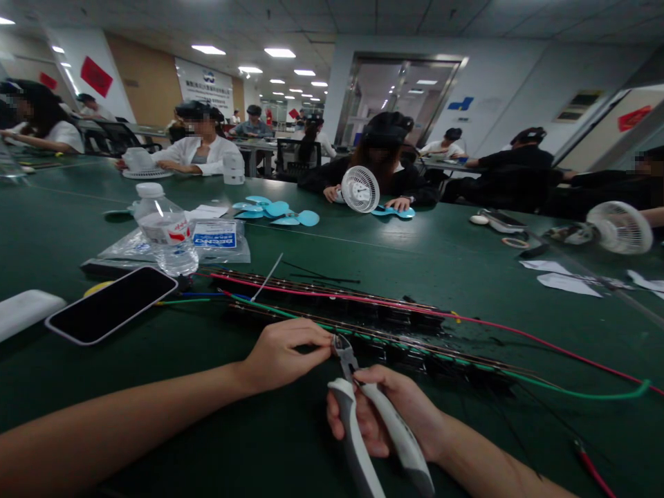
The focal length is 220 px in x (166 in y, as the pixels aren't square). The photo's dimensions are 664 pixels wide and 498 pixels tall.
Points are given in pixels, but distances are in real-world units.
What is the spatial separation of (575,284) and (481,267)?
0.700 feet

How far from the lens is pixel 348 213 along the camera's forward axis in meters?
0.872

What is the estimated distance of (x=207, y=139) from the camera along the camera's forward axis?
4.316ft

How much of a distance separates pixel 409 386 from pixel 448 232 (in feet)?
2.348

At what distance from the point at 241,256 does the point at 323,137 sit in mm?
2465

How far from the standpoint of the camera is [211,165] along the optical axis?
114.5cm

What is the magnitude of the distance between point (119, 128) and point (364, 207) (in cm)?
360.2

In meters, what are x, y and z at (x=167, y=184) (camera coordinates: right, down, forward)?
(-0.865, -0.453, 1.040)

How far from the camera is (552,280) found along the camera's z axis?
639 millimetres

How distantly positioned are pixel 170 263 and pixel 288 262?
9.77 inches

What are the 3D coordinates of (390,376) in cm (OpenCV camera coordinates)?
(5.7, 17.3, 24.0)

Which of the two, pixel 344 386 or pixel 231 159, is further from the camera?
pixel 231 159

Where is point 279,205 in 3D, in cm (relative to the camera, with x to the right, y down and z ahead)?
(-18.6, -20.3, 75.0)

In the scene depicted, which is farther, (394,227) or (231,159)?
(231,159)

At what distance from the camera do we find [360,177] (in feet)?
2.898

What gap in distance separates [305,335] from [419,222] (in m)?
0.771

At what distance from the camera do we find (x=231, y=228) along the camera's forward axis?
564 mm

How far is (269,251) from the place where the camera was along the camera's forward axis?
21.32 inches

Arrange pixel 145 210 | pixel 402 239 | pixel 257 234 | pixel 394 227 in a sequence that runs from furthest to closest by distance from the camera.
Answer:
pixel 394 227 → pixel 402 239 → pixel 257 234 → pixel 145 210

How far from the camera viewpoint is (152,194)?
0.971ft

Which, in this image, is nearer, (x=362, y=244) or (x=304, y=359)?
(x=304, y=359)

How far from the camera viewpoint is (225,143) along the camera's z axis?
1291mm

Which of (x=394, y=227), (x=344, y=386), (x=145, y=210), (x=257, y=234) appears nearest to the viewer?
(x=344, y=386)
